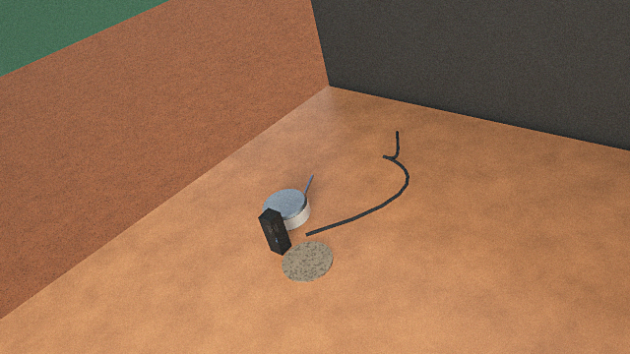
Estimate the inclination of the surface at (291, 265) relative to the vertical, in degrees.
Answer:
90
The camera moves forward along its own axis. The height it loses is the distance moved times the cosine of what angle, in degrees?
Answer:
54
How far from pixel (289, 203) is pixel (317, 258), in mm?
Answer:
125
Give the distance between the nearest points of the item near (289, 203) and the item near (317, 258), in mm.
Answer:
39
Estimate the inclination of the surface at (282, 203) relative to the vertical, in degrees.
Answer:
90
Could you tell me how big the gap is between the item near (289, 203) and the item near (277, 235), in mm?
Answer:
19
